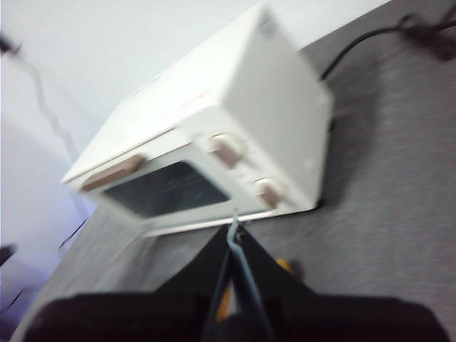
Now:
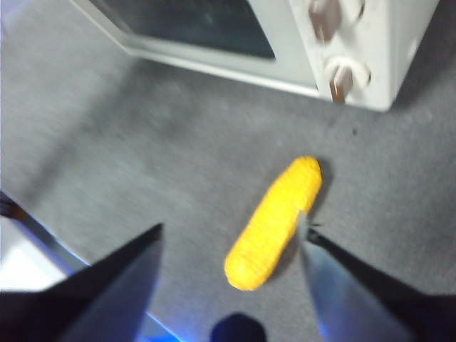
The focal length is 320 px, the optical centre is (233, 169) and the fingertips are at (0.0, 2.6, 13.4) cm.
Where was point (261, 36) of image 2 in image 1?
[215, 186]
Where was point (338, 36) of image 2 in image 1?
[245, 165]
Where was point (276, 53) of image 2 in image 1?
[231, 195]
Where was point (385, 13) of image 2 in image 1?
[255, 141]
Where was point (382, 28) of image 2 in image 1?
[262, 151]
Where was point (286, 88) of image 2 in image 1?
[249, 219]
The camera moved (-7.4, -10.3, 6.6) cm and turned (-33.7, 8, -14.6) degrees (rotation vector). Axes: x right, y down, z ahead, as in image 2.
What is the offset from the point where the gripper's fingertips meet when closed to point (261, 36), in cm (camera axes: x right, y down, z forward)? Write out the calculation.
In image 1: (215, 186)
Lens distortion: small
With the camera's turn undone = (215, 186) rotated by (33.7, -8, 14.6) degrees = (185, -34)
Parallax in x = 185 - 261 = -76 px
Pixels from centre = 185 - 233 = -48 px
Depth = (focal length * move right - pixels from centre * move ahead) / parallax = (320 * (-7.4) - (-48) * 6.6) / (-76) = (-2368 - (-316.8)) / (-76) = -2051.2 / (-76) = 27.0 cm
Right of the camera = (x - centre x) * depth / focal length = (261 - 233) * 27.0 / 320 = 2.4 cm
Down from the camera = (y - centre y) * depth / focal length = (36 - 169) * 27.0 / 320 = -11.2 cm
From the fingertips = (right, down, depth) - fingertips = (2.4, -11.2, 27.0) - (0.0, 2.6, 13.4) = (2.4, -13.8, 13.6) cm
Between the fingers? no
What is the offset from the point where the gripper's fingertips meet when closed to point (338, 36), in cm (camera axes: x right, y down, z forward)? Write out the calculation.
In image 1: (245, 165)
Lens distortion: small
With the camera's turn undone = (245, 165) rotated by (33.7, -8, 14.6) degrees = (226, -51)
Parallax in x = 226 - 338 = -112 px
Pixels from centre = 226 - 233 = -7 px
Depth = (focal length * move right - pixels from centre * move ahead) / parallax = (320 * (-7.4) - (-7) * 6.6) / (-112) = (-2368 - (-46.2)) / (-112) = -2321.8 / (-112) = 20.7 cm
Right of the camera = (x - centre x) * depth / focal length = (338 - 233) * 20.7 / 320 = 6.8 cm
Down from the camera = (y - centre y) * depth / focal length = (36 - 169) * 20.7 / 320 = -8.6 cm
From the fingertips = (right, down, depth) - fingertips = (6.8, -8.6, 20.7) - (0.0, 2.6, 13.4) = (6.8, -11.2, 7.3) cm
Between the fingers? no
